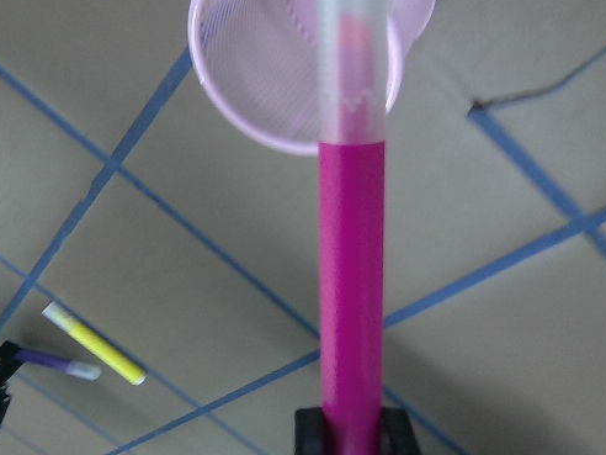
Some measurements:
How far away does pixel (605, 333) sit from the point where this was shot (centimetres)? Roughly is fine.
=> about 39 centimetres
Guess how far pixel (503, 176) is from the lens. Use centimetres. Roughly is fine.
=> about 34 centimetres
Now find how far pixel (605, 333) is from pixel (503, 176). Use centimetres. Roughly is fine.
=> about 14 centimetres
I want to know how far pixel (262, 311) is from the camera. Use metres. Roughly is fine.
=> about 0.50 metres
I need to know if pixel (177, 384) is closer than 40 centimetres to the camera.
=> no
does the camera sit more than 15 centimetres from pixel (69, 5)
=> yes
